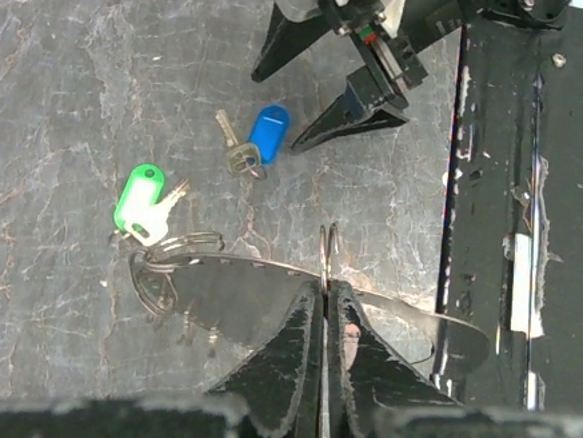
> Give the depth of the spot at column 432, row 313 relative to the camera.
376mm.
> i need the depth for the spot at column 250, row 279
376mm.
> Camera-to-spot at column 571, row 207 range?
407mm.
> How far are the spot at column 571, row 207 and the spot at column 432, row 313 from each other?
135mm.
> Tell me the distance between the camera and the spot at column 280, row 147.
409mm.
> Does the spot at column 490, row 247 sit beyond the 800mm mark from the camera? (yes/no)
No.
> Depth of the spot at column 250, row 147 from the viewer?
403mm.
